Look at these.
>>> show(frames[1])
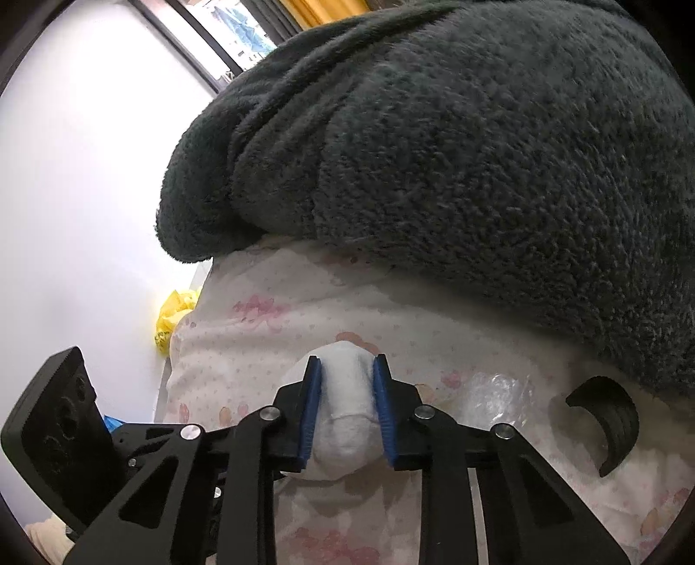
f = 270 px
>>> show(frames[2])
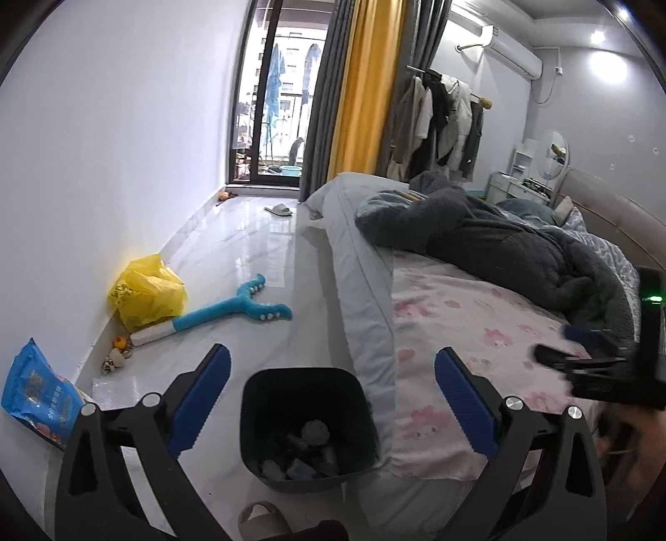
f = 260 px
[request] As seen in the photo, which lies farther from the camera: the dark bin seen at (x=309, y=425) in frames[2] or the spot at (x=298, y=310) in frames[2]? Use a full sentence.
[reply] Between the dark bin seen at (x=309, y=425) in frames[2] and the spot at (x=298, y=310) in frames[2], the object deeper in the scene is the spot at (x=298, y=310) in frames[2].
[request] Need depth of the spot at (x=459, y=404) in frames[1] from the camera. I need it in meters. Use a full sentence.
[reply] The estimated depth of the spot at (x=459, y=404) in frames[1] from the camera is 0.114 m.
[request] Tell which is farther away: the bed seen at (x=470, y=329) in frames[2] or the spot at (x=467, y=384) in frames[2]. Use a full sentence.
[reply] Between the spot at (x=467, y=384) in frames[2] and the bed seen at (x=470, y=329) in frames[2], the one that lies farther from the camera is the bed seen at (x=470, y=329) in frames[2].
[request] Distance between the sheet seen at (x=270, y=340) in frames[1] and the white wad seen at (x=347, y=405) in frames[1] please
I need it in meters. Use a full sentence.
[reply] distance from the sheet seen at (x=270, y=340) in frames[1] to the white wad seen at (x=347, y=405) in frames[1] is roughly 0.103 m
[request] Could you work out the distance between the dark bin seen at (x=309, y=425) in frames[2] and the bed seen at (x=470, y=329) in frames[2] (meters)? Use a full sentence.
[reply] The distance of the dark bin seen at (x=309, y=425) in frames[2] from the bed seen at (x=470, y=329) in frames[2] is about 0.453 m.
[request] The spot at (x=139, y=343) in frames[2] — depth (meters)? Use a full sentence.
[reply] The spot at (x=139, y=343) in frames[2] sits 0.697 m from the camera.
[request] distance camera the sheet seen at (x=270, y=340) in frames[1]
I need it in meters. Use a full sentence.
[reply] From the lens, the sheet seen at (x=270, y=340) in frames[1] is about 0.187 m away.
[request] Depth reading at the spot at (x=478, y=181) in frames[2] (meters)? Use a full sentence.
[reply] The spot at (x=478, y=181) in frames[2] has a depth from the camera of 2.237 m.
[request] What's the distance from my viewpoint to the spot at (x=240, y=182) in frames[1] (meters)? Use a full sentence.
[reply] The spot at (x=240, y=182) in frames[1] lies at roughly 0.199 m from the camera.
